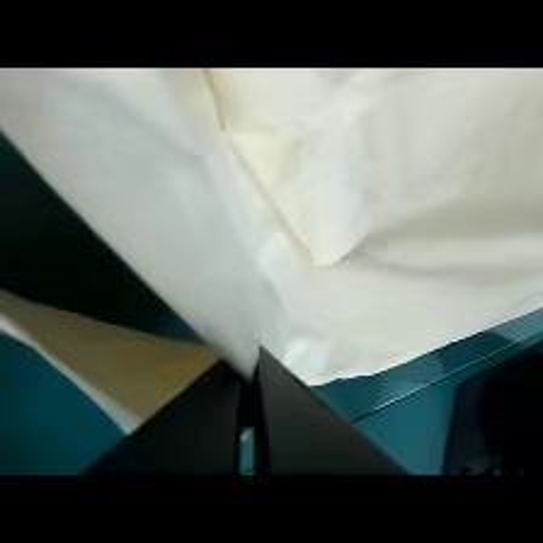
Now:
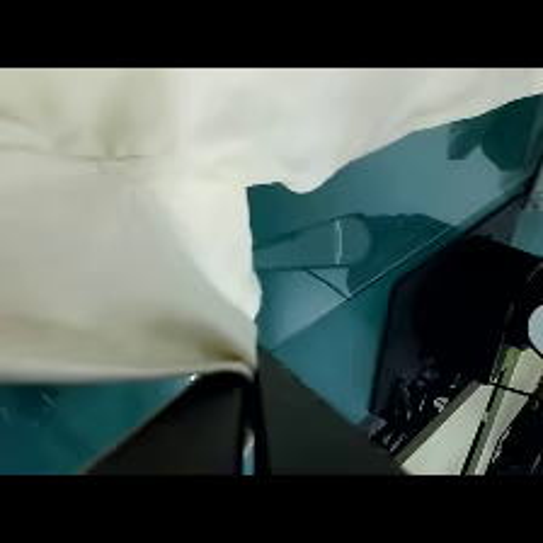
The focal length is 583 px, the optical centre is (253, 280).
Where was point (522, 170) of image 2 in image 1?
out of view
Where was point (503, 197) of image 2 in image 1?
out of view
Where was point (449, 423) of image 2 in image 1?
out of view
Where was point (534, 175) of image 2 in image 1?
out of view
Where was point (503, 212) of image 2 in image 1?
out of view
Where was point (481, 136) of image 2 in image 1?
out of view
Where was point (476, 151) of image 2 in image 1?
out of view
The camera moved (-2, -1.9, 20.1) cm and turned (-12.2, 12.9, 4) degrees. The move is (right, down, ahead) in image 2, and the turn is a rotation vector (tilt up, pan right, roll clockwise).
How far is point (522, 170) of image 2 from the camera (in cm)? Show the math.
Match in image 1: out of view, so can't triangulate
Depth: about 70.6 cm
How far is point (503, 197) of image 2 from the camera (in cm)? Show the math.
Match in image 1: out of view, so can't triangulate
Depth: about 68.5 cm
